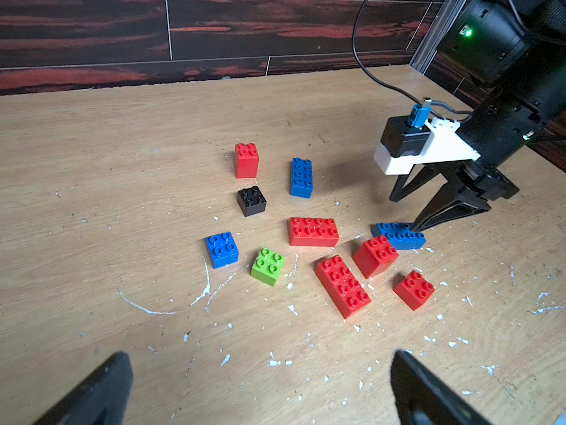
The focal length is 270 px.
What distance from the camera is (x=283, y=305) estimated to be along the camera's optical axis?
30.9 centimetres

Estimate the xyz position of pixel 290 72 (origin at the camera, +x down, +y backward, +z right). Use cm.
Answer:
(-32.9, -67.3, 1.5)

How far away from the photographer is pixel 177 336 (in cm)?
26.1

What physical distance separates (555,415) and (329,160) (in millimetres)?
391

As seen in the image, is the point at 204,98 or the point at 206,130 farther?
the point at 204,98

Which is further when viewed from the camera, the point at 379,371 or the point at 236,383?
the point at 379,371

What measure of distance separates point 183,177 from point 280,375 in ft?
0.907

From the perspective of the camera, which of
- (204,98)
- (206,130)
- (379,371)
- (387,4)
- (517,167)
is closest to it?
(379,371)

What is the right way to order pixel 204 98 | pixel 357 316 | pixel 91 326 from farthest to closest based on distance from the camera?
1. pixel 204 98
2. pixel 357 316
3. pixel 91 326

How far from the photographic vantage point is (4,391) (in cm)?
20.3

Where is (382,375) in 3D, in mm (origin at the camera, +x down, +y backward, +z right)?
(158, -291, 100)

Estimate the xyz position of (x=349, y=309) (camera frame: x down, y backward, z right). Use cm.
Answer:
(10.1, -30.7, 7.1)

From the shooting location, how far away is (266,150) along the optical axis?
1.529 ft

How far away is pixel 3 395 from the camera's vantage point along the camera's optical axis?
0.201 meters

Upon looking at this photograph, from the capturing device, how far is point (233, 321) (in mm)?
284

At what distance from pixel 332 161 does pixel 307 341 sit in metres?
0.297

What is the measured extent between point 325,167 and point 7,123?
0.522 m

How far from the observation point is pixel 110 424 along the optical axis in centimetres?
7.9

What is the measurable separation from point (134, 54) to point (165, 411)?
54.3 cm

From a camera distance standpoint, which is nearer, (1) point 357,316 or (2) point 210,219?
(1) point 357,316

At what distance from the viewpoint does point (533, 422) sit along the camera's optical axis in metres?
0.303

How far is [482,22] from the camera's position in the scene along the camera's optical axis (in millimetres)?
257

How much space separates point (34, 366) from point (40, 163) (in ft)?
0.873
